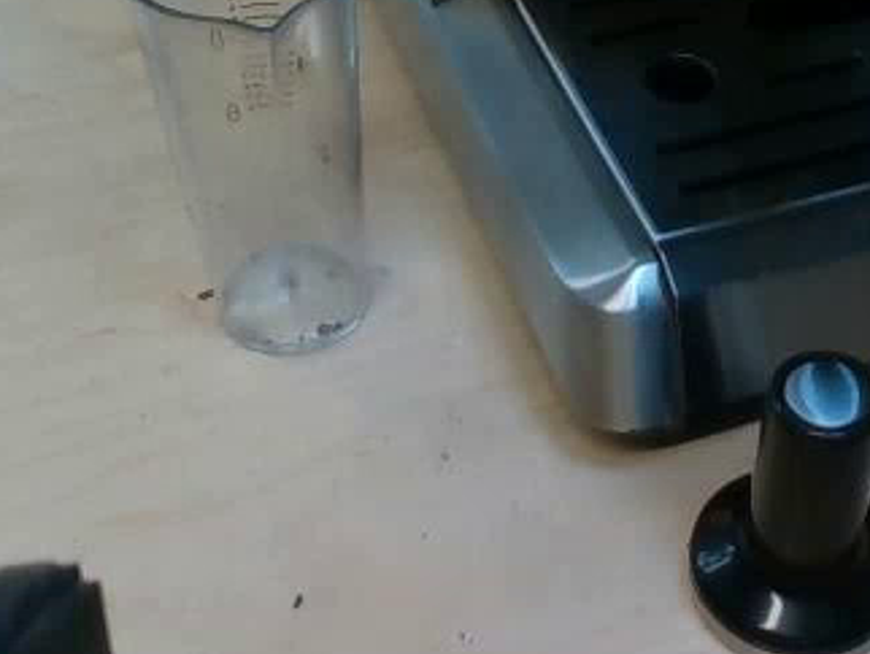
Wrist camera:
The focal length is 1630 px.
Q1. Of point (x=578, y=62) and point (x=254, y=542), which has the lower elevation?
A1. point (x=254, y=542)

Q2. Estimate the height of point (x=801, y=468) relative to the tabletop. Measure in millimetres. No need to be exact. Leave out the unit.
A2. 59

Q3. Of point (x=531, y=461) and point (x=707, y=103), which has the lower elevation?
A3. point (x=531, y=461)

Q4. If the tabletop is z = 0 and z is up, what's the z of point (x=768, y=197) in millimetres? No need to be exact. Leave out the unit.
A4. 56

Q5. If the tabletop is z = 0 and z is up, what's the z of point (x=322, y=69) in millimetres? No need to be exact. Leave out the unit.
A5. 92

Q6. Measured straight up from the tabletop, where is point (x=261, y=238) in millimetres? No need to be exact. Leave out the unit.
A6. 39

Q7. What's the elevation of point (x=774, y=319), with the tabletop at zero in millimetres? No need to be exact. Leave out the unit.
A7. 37

